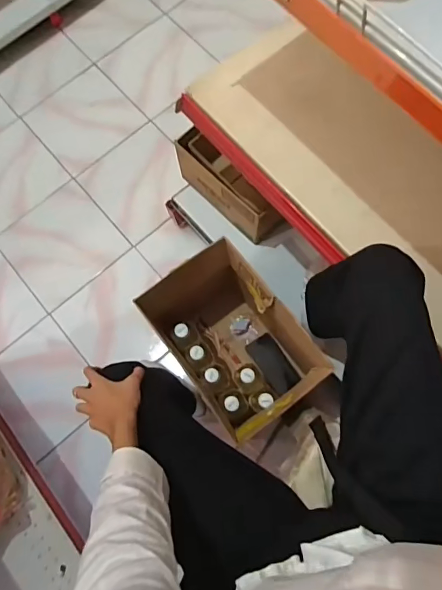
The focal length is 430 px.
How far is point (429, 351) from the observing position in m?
0.54

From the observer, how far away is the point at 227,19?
1.36 meters

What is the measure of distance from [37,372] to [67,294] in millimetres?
220

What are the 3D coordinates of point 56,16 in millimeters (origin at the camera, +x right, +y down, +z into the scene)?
(-535, -904, 1399)

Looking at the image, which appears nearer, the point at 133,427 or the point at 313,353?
the point at 133,427

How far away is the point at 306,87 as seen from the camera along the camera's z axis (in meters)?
0.81

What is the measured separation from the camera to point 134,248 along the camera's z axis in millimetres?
1212

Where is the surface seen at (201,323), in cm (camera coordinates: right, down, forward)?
(-5.1, 7.7, 115.3)

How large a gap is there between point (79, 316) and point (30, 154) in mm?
538

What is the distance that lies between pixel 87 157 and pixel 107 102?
196mm

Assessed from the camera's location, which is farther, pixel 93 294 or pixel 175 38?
pixel 175 38

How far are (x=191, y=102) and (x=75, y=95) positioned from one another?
730mm

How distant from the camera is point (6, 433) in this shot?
0.90 metres

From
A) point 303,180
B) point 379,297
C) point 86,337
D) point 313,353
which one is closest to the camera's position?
point 379,297

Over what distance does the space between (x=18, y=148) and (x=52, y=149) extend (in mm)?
108

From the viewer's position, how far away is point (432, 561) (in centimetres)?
28.1

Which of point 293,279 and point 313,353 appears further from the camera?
point 293,279

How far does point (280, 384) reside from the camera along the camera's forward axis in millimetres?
1342

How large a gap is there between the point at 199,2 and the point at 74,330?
44.44 inches

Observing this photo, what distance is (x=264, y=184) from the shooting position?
0.78m

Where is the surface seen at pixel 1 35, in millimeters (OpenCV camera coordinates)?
(-685, -809, 1340)

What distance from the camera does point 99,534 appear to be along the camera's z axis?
42.4 centimetres

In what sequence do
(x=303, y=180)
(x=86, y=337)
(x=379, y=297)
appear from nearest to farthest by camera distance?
1. (x=379, y=297)
2. (x=303, y=180)
3. (x=86, y=337)
